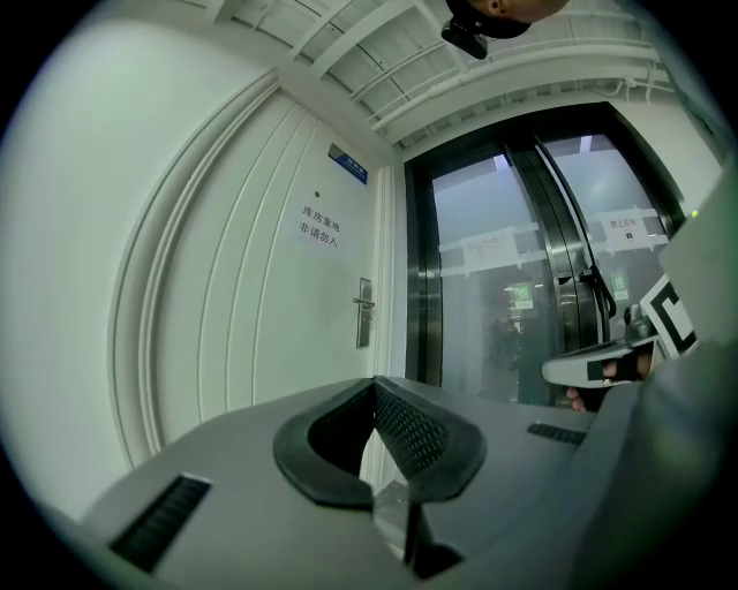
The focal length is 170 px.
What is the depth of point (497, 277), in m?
0.87
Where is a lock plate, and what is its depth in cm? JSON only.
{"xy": [364, 312], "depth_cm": 83.0}
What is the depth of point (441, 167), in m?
1.22
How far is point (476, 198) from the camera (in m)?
1.01
